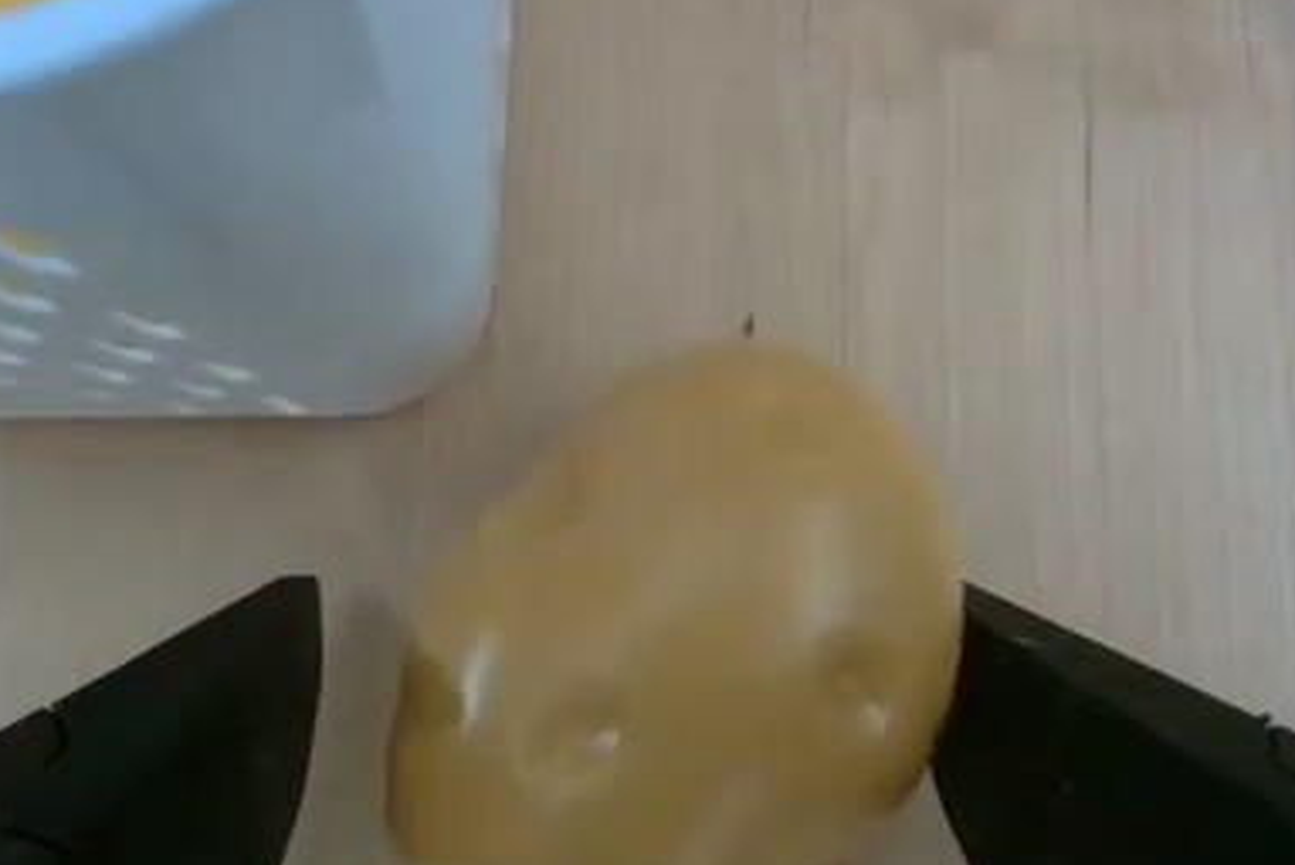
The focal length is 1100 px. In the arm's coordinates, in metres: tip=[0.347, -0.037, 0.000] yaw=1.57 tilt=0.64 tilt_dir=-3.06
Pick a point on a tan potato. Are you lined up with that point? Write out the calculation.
Tan potato: pixel (669, 656)
Spot straight below the gripper: (616, 636)
Error right in the picture ≈ 0.003 m
Error up in the picture ≈ -0.004 m
Picture right, in the arm's axes = (cos(yaw), sin(yaw)) = (cos(1.57), sin(1.57)) = (0.001, 1.000)
Picture up, in the arm's axes = (-sin(yaw), cos(yaw)) = (-1.000, 0.001)
Move = error right × picture right + error up × picture up = 0.003 × (0.001, 1.000) + (-0.004) × (-1.000, 0.001) = (0.004, 0.003) m
Target = tip + move = (0.347, -0.037) + (0.004, 0.003) = (0.351, -0.034) m
Length of the move = √(0.004² + 0.003²) = 0.005 m
Lined up (within 0.02 m)? 0.005 < 0.02, so yes
